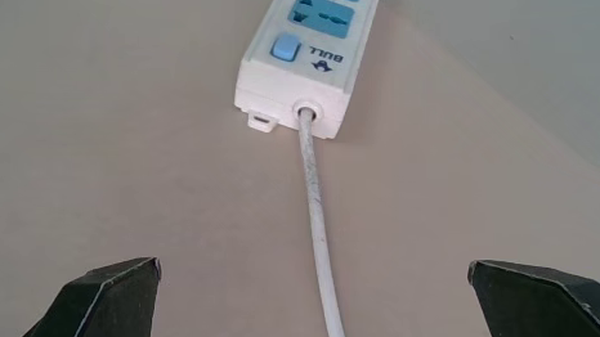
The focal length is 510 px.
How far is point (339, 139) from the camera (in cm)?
30.0
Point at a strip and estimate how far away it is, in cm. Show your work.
Position in the image: (317, 12)
Edge pixels: (264, 19), (364, 49)
Span in the image = sqrt((364 - 264)^2 + (49 - 19)^2) = 104 px
Actual span ≈ 5.6 cm
Distance = focal length * actual span / span in the image = 510 * 5.6 / 104 = 27.5 cm
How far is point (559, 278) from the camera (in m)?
0.077
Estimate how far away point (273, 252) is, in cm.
25.3
